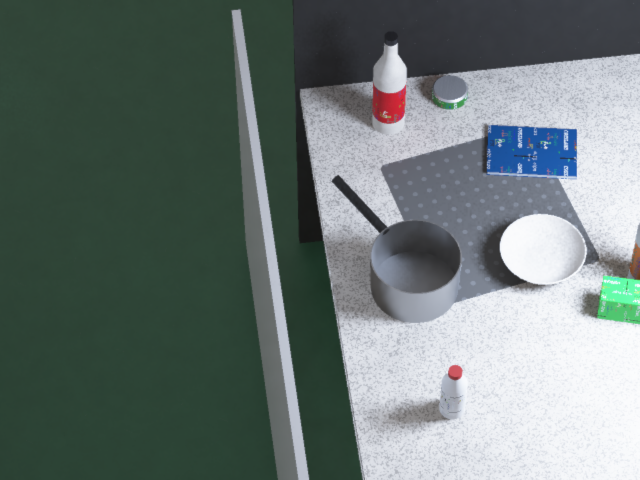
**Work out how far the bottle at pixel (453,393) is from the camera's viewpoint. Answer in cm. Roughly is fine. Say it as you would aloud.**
Four hundred twenty-three centimetres

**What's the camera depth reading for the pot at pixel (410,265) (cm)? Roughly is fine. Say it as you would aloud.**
Four hundred fifty-four centimetres

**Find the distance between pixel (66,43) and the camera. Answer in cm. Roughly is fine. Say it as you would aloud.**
Five hundred seventy-eight centimetres

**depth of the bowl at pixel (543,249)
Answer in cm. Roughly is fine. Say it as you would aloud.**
Four hundred fifty-six centimetres

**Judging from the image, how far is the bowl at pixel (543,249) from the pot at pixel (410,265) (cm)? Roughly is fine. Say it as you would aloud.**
Thirty centimetres

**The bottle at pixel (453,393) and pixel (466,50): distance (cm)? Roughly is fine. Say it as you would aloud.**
Ninety-seven centimetres

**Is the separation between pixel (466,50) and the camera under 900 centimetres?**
Yes

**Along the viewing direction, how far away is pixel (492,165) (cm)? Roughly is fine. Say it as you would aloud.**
Four hundred seventy centimetres

